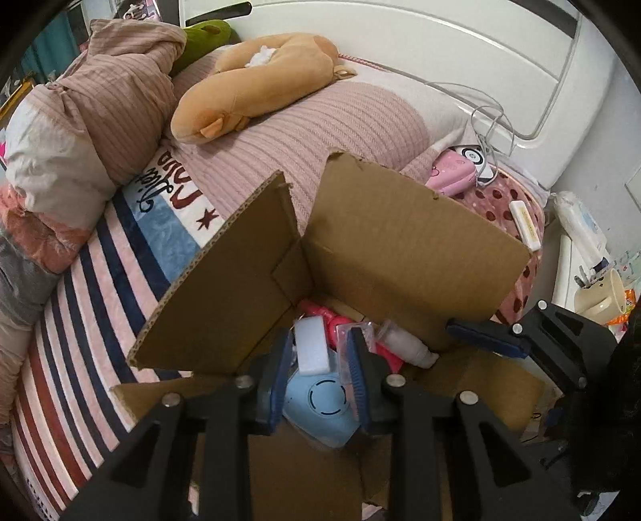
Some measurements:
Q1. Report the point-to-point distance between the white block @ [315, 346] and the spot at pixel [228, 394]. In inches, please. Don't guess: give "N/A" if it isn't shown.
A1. 5.7

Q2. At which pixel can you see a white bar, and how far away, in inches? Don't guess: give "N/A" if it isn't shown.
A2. [525, 224], 10.8 inches

